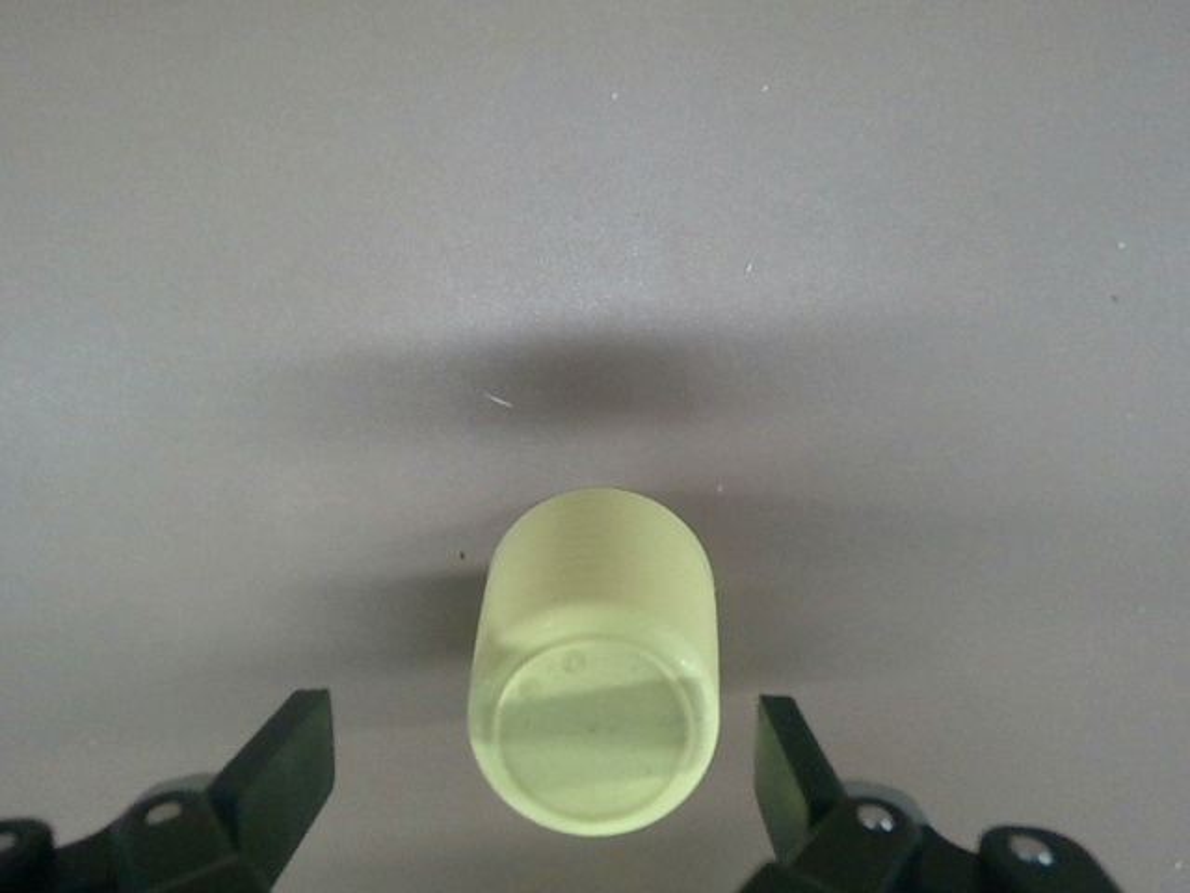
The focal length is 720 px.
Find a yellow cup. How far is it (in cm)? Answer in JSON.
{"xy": [592, 711], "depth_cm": 15.5}
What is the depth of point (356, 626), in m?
0.24
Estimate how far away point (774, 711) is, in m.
0.14
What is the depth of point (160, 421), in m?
0.23
